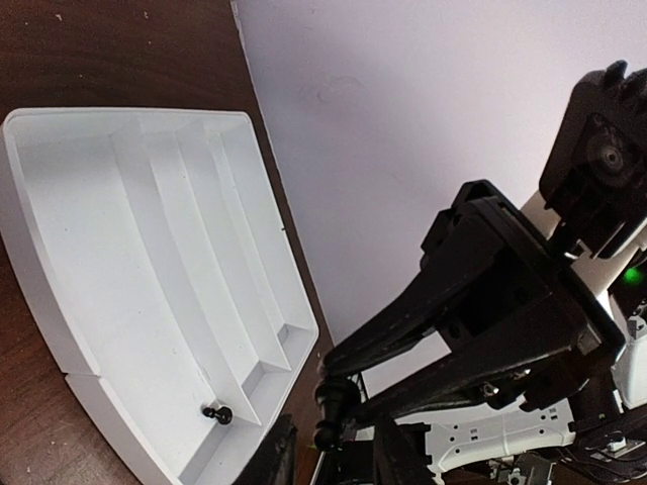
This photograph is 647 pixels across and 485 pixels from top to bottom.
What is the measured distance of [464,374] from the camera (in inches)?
3.75

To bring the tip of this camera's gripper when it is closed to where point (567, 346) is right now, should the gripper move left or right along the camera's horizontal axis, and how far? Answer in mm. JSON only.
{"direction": "right", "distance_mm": 78}

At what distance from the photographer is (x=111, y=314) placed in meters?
0.184

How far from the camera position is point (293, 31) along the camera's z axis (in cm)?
48.3

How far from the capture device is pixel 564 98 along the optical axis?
0.414 metres

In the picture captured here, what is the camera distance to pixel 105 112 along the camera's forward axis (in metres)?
0.161

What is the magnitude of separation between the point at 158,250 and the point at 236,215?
143 mm

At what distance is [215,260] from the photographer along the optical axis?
30.5cm

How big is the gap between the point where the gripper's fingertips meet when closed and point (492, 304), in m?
0.085

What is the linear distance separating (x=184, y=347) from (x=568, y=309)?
24.9cm

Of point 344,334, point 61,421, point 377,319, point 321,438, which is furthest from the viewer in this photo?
point 344,334

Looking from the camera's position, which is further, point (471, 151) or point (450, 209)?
point (471, 151)

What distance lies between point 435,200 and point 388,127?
0.134 meters

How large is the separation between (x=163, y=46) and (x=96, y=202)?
0.635 feet

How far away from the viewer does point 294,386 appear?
1.330 ft

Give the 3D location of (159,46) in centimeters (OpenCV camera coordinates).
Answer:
(-17.2, -20.3, 26.5)

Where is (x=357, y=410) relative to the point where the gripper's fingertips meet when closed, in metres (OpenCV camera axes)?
(0.006, -0.005, 0.003)

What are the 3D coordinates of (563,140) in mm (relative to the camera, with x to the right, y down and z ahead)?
(65, -31, 77)

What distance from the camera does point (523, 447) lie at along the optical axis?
12.73 inches

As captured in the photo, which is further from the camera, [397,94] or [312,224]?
[312,224]

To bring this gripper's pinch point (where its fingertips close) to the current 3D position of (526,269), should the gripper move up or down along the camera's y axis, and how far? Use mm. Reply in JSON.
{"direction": "up", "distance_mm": 47}

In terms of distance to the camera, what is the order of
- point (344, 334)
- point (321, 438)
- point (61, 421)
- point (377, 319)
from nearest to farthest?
point (321, 438) → point (377, 319) → point (61, 421) → point (344, 334)

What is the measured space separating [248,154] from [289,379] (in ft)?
0.780

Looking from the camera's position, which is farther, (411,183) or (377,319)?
(411,183)

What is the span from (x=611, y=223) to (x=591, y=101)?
0.035 m

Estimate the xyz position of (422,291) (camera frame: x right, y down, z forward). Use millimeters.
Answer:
(30, 13, 112)

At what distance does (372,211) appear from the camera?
0.538m
